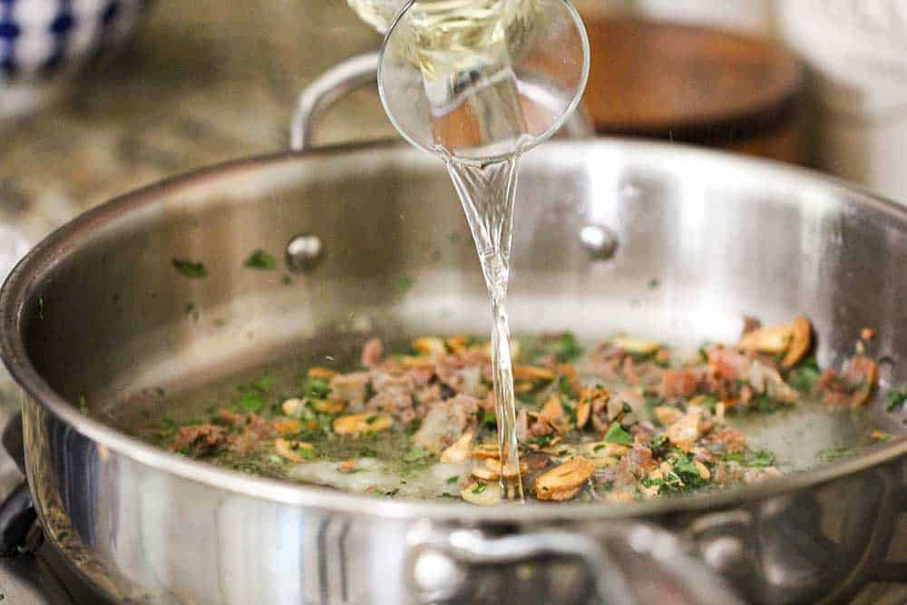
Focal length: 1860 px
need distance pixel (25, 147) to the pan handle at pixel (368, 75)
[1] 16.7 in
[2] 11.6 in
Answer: 2
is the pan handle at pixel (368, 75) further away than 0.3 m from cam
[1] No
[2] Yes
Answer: 2
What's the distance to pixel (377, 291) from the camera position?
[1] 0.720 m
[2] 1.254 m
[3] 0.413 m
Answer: 1
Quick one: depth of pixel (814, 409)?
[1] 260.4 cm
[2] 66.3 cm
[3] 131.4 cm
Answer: 2
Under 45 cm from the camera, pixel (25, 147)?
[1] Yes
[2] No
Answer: 2
